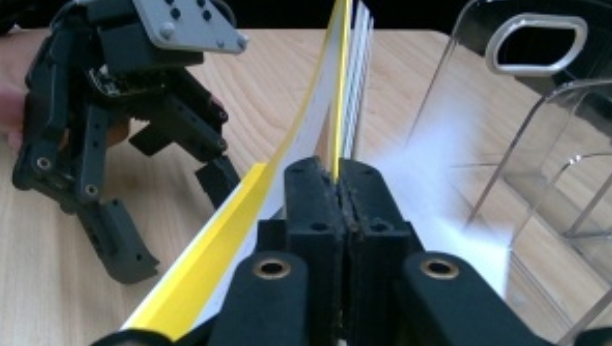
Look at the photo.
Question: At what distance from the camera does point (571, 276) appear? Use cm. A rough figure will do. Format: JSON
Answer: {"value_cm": 30}

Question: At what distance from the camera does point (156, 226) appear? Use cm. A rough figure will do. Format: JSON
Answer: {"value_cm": 27}

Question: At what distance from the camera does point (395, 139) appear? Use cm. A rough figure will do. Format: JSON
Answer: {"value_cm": 40}

